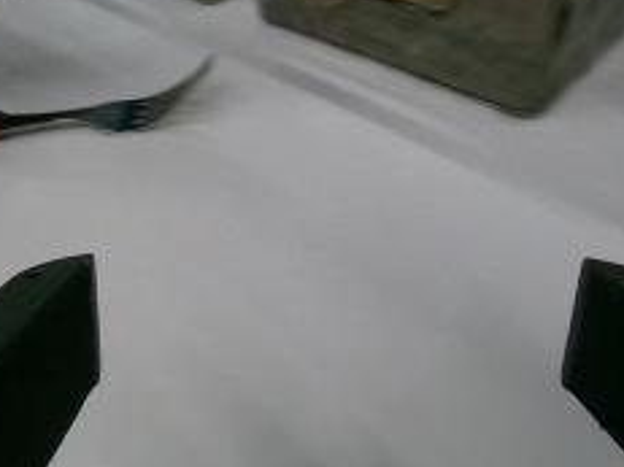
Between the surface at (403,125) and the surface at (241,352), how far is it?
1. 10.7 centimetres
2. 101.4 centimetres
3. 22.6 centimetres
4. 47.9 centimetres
1. 10.7 centimetres

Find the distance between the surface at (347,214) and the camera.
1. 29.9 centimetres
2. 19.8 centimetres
2. 19.8 centimetres

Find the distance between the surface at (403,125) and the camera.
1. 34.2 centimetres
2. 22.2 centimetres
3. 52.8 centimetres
2. 22.2 centimetres

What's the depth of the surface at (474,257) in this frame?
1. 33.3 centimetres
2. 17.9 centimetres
2. 17.9 centimetres

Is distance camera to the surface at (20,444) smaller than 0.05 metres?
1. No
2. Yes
1. No

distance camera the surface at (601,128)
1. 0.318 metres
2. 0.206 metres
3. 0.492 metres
2. 0.206 metres

